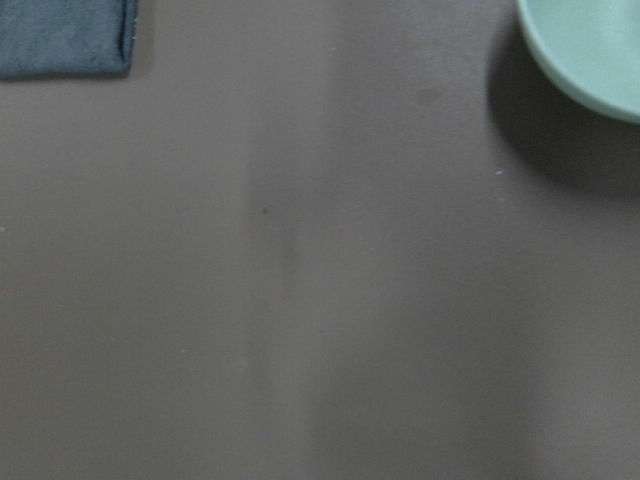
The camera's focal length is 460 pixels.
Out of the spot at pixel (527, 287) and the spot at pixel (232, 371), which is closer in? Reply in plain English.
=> Of the spot at pixel (527, 287) and the spot at pixel (232, 371), the shallower in depth is the spot at pixel (527, 287).
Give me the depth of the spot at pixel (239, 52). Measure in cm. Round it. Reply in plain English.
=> The spot at pixel (239, 52) sits 28 centimetres from the camera.
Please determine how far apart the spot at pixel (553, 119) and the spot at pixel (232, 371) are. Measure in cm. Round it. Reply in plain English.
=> The spot at pixel (553, 119) and the spot at pixel (232, 371) sit about 23 centimetres from each other.
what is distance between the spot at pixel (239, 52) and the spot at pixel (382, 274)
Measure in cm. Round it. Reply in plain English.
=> The real-world distance between the spot at pixel (239, 52) and the spot at pixel (382, 274) is approximately 16 centimetres.
